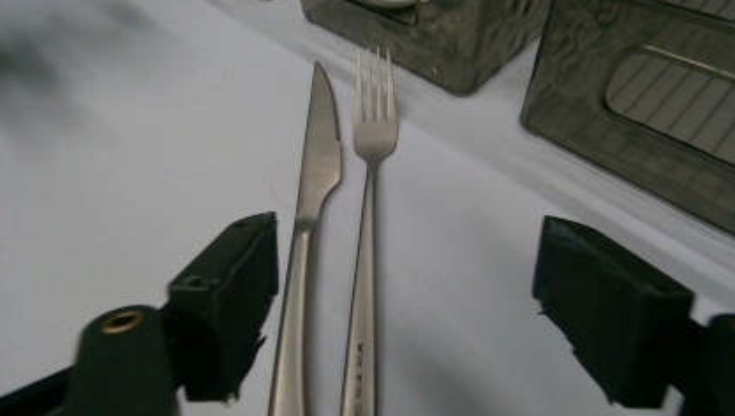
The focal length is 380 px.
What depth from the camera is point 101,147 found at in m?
0.233

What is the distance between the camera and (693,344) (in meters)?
0.063

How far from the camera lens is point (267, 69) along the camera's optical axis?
25.4 centimetres

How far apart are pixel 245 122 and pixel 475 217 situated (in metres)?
0.144

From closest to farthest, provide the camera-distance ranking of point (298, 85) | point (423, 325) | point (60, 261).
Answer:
point (423, 325), point (60, 261), point (298, 85)

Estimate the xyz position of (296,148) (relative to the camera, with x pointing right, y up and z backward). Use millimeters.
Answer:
(-39, 32, -211)

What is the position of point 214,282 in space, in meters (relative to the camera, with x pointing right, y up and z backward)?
(-0.027, -0.013, -0.068)

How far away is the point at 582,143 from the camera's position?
178 mm

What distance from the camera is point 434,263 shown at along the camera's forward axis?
0.164 meters

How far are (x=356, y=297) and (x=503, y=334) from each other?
0.059 metres

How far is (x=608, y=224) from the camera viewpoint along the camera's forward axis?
16.4 centimetres

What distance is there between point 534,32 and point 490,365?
19.5 cm

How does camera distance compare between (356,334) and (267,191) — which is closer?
(356,334)

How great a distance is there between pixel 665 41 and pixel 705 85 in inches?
4.04

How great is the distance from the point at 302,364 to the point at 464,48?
0.549 feet

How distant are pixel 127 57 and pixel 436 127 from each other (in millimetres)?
241

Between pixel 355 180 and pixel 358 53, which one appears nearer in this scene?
pixel 355 180

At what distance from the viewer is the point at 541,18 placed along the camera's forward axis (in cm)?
22.5

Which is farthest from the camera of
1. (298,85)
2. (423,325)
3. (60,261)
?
(298,85)

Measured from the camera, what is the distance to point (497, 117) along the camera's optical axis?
0.204m

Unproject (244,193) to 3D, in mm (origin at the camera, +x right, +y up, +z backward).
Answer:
(-64, 8, -199)

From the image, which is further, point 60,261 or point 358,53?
point 358,53

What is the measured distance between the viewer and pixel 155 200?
0.204 m
